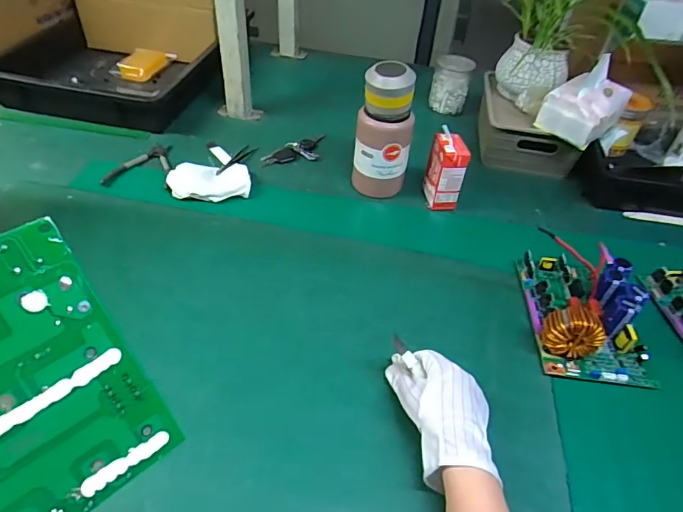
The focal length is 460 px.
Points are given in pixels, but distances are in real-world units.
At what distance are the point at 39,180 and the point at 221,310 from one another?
15.97 inches

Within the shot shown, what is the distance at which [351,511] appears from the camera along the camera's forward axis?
0.423 meters

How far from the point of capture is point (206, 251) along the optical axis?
26.08 inches

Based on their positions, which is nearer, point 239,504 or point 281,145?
point 239,504

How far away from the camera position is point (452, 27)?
2.123m

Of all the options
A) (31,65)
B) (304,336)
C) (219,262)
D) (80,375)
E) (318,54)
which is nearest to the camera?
(80,375)

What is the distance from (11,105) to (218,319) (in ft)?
2.198

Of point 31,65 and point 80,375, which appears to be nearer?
point 80,375

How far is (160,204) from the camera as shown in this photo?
2.339 ft

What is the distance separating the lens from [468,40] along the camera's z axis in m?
2.062

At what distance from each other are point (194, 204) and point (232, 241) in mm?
96

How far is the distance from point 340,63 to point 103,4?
549mm

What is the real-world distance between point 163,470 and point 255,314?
20.6 centimetres

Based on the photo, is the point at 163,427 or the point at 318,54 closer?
the point at 163,427

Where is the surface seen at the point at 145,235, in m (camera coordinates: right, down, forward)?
(-0.281, -0.030, 0.663)

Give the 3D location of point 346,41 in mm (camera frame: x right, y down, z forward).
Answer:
(13, -576, 1239)

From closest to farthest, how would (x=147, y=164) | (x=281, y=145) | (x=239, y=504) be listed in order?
(x=239, y=504) < (x=147, y=164) < (x=281, y=145)

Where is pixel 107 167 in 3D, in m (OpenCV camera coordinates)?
(-0.392, -0.148, 0.773)

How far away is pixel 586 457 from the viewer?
0.470m

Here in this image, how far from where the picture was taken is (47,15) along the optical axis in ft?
3.247

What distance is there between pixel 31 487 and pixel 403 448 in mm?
325

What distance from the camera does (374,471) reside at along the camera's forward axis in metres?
0.446

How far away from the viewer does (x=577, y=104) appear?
0.729 meters
